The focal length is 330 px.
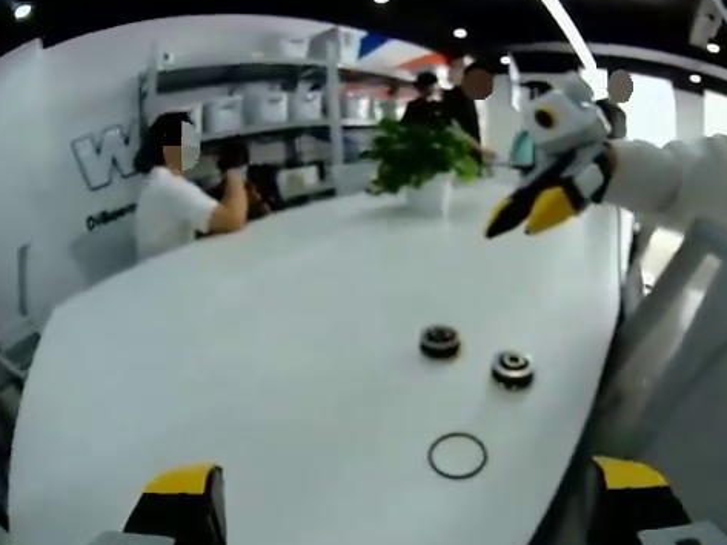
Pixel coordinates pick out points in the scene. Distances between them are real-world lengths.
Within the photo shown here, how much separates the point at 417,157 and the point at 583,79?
2.201 ft

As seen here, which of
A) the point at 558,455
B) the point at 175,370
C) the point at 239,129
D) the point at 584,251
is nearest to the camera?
the point at 558,455

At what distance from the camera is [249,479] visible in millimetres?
203

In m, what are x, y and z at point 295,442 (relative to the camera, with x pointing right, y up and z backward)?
(-0.059, -0.137, -0.237)

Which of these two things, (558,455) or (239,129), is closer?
(558,455)

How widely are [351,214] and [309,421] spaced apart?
0.87 meters

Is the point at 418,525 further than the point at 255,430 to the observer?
No

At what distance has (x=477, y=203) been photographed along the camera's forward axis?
110.6 cm

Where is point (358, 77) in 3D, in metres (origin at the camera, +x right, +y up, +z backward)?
(-0.091, 1.870, -2.718)

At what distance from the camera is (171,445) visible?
0.770ft

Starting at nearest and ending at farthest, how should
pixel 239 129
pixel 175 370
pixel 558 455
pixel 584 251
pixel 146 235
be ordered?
1. pixel 558 455
2. pixel 175 370
3. pixel 584 251
4. pixel 146 235
5. pixel 239 129

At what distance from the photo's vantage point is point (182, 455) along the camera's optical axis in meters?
0.23

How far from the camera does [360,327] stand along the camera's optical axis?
397mm

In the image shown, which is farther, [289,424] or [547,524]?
[289,424]

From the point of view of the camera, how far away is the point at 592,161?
8.98 inches

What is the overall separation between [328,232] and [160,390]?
622 mm

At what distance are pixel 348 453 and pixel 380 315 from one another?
0.711ft

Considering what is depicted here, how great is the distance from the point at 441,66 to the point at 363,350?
4.04 meters

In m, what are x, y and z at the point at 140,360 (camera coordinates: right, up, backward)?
(-0.324, -0.111, -0.377)

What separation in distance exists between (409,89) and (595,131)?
3.70 metres

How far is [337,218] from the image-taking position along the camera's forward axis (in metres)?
1.03

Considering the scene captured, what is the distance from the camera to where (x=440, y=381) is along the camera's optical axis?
29.0cm

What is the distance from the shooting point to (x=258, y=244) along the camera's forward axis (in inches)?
33.19
